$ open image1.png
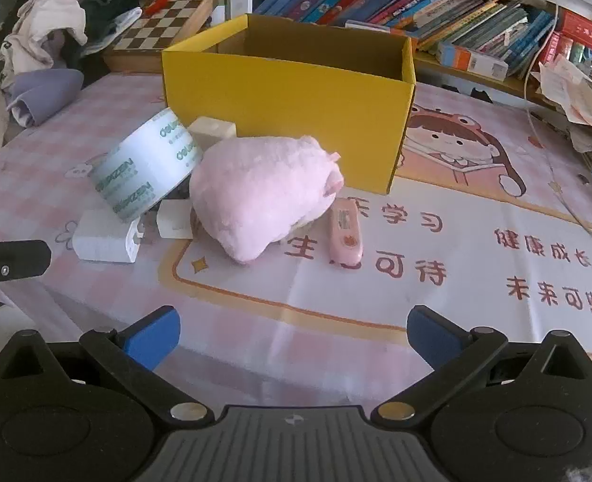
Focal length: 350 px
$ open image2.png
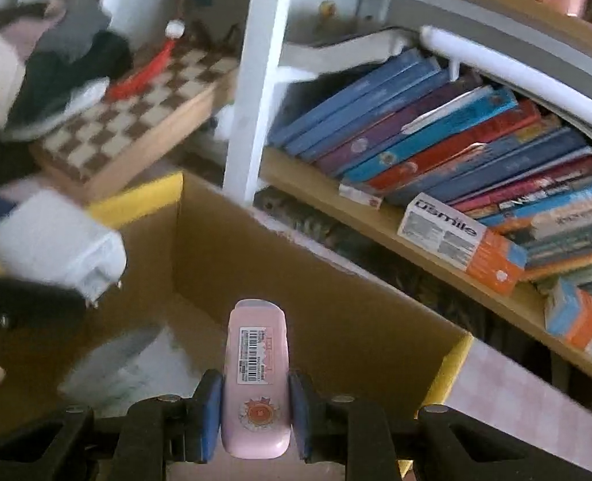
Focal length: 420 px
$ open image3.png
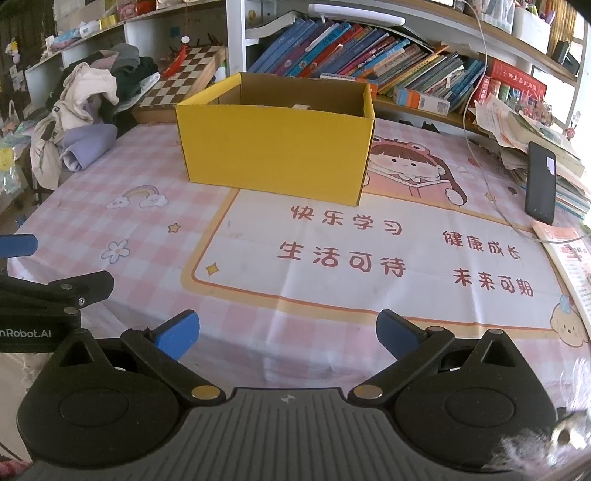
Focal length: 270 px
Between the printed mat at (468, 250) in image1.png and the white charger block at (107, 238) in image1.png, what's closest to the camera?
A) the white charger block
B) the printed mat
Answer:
A)
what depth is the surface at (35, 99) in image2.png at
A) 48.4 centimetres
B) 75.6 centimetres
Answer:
A)
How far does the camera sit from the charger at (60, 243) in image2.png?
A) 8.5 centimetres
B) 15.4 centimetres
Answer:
B)
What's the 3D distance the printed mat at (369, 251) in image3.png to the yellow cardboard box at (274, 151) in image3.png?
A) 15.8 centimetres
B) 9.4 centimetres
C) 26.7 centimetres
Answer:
A)
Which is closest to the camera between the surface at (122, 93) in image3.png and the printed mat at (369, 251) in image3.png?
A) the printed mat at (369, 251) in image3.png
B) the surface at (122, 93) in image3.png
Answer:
A)
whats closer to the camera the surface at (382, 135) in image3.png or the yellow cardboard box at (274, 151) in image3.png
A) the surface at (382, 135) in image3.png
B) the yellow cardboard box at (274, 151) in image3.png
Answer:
B)
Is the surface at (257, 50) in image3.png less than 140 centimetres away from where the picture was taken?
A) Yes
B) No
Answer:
A)
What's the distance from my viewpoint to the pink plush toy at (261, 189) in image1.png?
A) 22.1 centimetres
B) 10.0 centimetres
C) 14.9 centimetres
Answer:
A)
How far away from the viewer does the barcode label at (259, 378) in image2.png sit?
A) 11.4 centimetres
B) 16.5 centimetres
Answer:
A)
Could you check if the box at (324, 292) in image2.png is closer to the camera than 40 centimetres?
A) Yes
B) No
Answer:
A)
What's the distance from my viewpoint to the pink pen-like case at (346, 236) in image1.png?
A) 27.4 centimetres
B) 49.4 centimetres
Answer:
A)
